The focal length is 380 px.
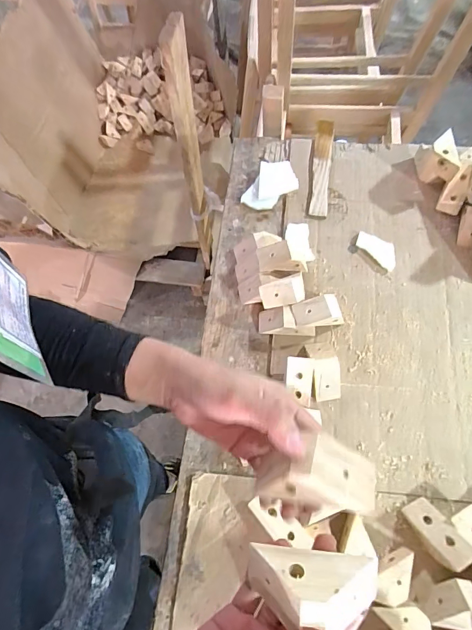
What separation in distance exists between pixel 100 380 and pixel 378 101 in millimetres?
1298

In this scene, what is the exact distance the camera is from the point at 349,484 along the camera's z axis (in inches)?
10.09

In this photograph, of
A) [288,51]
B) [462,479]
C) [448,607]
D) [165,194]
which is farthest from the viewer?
[165,194]

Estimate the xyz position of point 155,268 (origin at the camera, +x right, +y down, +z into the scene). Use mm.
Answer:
(-302, -175, 1420)

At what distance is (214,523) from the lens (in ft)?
1.622

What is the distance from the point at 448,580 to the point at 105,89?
1832 millimetres

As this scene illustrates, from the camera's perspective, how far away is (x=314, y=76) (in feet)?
3.686

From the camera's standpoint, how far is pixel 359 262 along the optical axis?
0.616 m

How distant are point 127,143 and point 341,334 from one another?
146.1 centimetres

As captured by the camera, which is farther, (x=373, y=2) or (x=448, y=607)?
(x=373, y=2)

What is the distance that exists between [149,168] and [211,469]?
4.644 ft

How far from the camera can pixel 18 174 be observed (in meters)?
1.268

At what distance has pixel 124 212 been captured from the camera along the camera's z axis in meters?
1.424

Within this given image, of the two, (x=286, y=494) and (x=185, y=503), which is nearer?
(x=286, y=494)

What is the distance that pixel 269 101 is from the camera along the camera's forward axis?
2.327 ft

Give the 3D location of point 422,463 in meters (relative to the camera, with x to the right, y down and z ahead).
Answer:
(0.246, 0.196, 0.509)

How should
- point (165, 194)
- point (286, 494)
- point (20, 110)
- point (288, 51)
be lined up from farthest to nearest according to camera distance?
1. point (165, 194)
2. point (20, 110)
3. point (288, 51)
4. point (286, 494)

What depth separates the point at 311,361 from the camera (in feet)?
1.683

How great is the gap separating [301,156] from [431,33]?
26.39 inches

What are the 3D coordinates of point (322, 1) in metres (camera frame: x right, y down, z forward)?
(0.316, -1.149, 1.395)

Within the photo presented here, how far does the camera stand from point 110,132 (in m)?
1.630

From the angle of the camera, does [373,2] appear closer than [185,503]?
No
